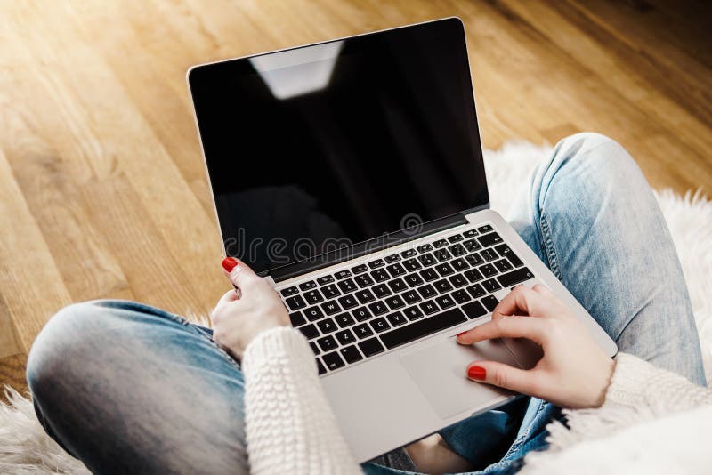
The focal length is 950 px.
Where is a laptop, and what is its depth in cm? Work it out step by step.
Location: (369, 221)
Edge pixels: (298, 50), (455, 420)
Apparent size = √((455 − 298)² + (420 − 50)²) = 402 px
True size ≈ 41.6 cm
Distance from the camera = focal length × true size / apparent size = 950 × 41.6 / 402 = 98.3 cm
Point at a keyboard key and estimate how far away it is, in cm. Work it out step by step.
Location: (423, 328)
Edge pixels: (384, 342), (464, 314)
Apparent size = √((464 − 384)² + (342 − 314)²) = 85 px
True size ≈ 8.5 cm
Distance from the camera = focal length × true size / apparent size = 950 × 8.5 / 85 = 95.0 cm
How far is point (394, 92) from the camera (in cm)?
101.0
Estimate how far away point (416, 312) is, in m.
0.969
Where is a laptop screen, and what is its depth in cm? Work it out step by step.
Location: (338, 141)
Edge pixels: (210, 179), (472, 104)
Apparent size = √((472 − 210)² + (179 − 104)²) = 273 px
True size ≈ 28.4 cm
Distance from the camera = focal length × true size / apparent size = 950 × 28.4 / 273 = 98.8 cm
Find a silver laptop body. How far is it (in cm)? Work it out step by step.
Location: (380, 314)
Edge pixels: (255, 58), (465, 417)
Apparent size = √((465 − 255)² + (417 − 58)²) = 416 px
True size ≈ 42.0 cm
Distance from the camera = focal length × true size / apparent size = 950 × 42.0 / 416 = 95.9 cm
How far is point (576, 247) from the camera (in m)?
1.028
